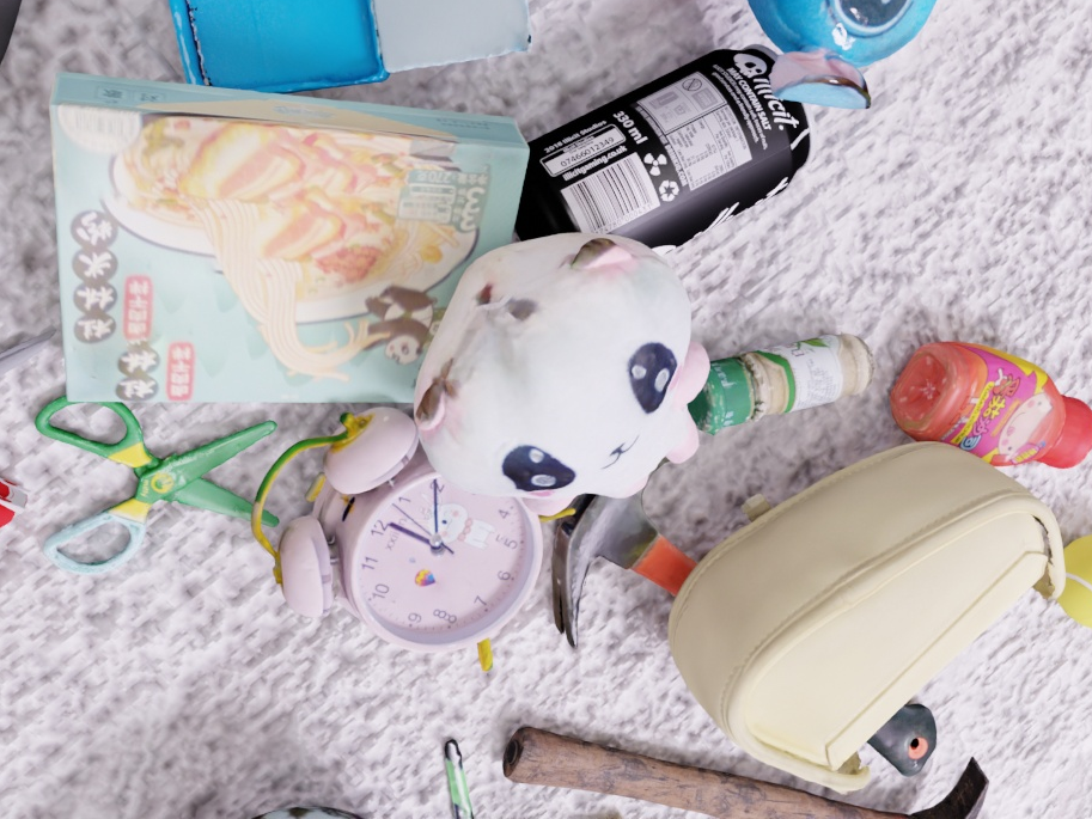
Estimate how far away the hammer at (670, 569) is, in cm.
68.3
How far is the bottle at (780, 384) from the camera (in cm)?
63.3
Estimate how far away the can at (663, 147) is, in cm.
55.5
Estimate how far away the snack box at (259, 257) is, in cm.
50.0
